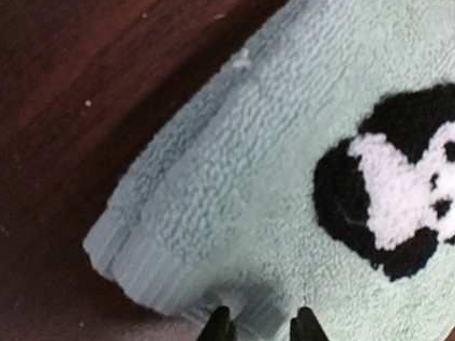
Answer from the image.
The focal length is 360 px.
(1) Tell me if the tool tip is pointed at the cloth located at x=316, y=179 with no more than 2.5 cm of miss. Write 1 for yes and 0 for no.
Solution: 0
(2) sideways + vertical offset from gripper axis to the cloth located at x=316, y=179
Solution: 1.4 cm right; 3.8 cm up
